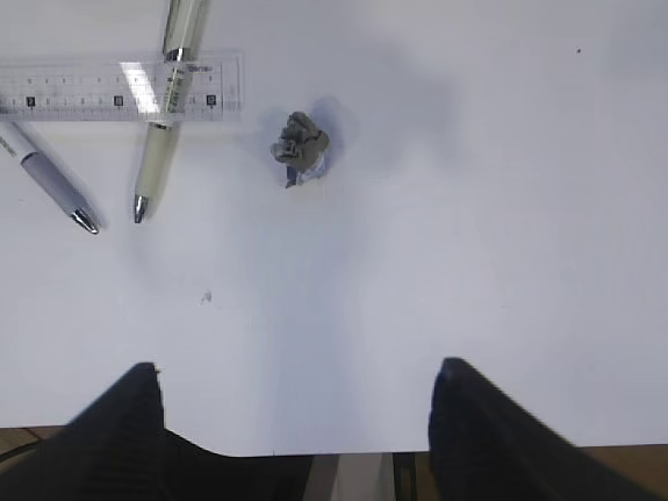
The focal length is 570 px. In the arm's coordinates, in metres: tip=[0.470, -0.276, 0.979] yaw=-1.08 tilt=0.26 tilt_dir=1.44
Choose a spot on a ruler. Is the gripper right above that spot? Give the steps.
Ruler: pixel (62, 90)
Where the gripper would land: (359, 209)
Error right in the picture: about -0.162 m
Error up in the picture: about 0.058 m
Picture right, in the arm's axes = (cos(yaw), sin(yaw)) = (cos(-1.08), sin(-1.08)) = (0.471, -0.882)
Picture up, in the arm's axes = (-sin(yaw), cos(yaw)) = (0.882, 0.471)
Move = error right * picture right + error up * picture up = -0.162 * (0.471, -0.882) + 0.058 * (0.882, 0.471) = (-0.025, 0.170) m
New position = tip + move = (0.470, -0.276) + (-0.025, 0.170) = (0.445, -0.106) m
Length of the move = sqrt((-0.025)^2 + 0.170^2) = 0.172 m
Lined up (within 0.02 m)? 0.172 >= 0.02, so no
